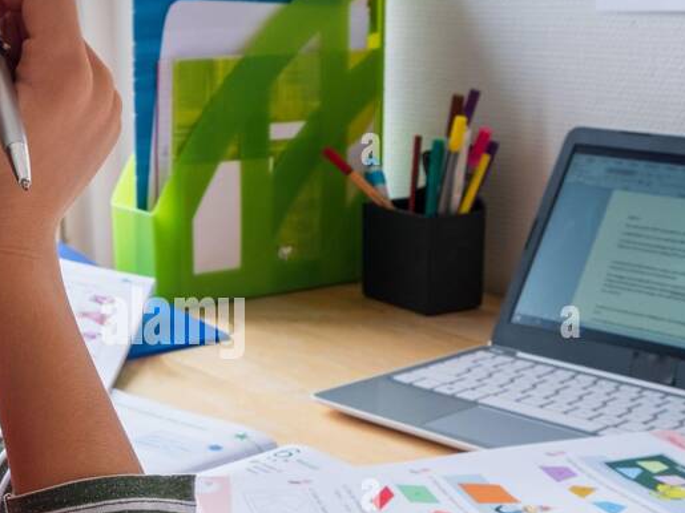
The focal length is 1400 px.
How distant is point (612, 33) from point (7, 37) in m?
0.75

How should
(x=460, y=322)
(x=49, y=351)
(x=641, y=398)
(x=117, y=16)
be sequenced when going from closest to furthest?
(x=49, y=351)
(x=641, y=398)
(x=460, y=322)
(x=117, y=16)

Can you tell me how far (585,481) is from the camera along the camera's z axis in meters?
0.89

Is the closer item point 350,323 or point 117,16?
point 350,323

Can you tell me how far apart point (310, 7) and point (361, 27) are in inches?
2.7

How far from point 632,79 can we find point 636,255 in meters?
0.19

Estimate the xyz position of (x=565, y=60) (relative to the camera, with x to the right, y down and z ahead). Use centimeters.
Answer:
(20, -18, 134)

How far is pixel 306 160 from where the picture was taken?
4.84 ft

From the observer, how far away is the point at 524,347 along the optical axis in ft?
3.97

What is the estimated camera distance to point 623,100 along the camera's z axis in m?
1.30

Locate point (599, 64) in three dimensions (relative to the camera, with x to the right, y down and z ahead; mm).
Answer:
(227, -170, 1314)

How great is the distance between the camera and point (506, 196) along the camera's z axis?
1419mm

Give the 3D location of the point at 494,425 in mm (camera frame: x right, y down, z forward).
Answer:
(110, 124, 1034)

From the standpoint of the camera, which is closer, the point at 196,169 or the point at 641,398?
the point at 641,398

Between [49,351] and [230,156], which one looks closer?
[49,351]

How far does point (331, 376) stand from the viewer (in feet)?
3.85

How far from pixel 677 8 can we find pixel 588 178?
0.16 meters

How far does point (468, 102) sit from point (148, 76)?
31 centimetres

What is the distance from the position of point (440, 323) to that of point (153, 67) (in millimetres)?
371

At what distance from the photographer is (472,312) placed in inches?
53.8

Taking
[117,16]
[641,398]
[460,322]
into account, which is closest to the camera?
[641,398]

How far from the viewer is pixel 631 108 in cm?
129

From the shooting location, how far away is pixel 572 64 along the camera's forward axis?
1338 mm
